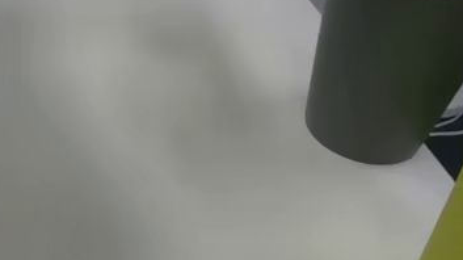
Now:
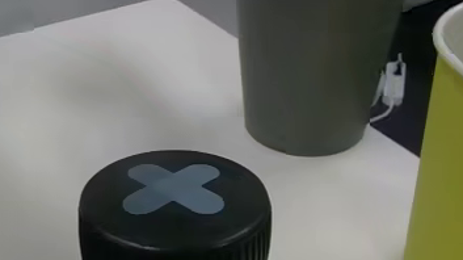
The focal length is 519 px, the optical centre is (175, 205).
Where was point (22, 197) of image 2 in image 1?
[80, 126]
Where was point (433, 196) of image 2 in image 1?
[447, 236]
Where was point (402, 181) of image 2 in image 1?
[436, 210]
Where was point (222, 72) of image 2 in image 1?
[300, 54]
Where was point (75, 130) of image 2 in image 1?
[144, 75]
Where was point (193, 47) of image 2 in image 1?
[281, 21]
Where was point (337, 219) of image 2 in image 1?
[360, 229]
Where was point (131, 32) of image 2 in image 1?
out of view
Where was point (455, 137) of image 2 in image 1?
out of view
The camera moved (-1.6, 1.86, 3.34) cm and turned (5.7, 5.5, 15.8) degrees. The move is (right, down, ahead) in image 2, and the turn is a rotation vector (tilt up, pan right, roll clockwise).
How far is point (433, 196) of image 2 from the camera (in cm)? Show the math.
Match in image 1: (447, 236)
Lens distortion: small
Without the rotation = (447, 236) rotated by (-5.7, -5.5, -15.8) degrees = (393, 219)
Disparity in x = 393 - 433 = -40 px
Pixels from centre = 393 - 175 = 218 px
Depth = (focal length · move right - pixels from centre · move ahead) / disparity = (519 · (-1.6) - 218 · 3.34) / (-40) = (-830.4 - 728.12) / (-40) = -1558.52 / (-40) = 39.0 cm
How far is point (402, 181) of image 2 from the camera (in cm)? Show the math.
Match in image 1: (436, 210)
Lens distortion: small
Without the rotation = (436, 210) rotated by (-5.7, -5.5, -15.8) degrees = (376, 198)
Disparity in x = 376 - 402 = -26 px
Pixels from centre = 376 - 175 = 201 px
Depth = (focal length · move right - pixels from centre · move ahead) / disparity = (519 · (-1.6) - 201 · 3.34) / (-26) = (-830.4 - 671.34) / (-26) = -1501.74 / (-26) = 57.8 cm
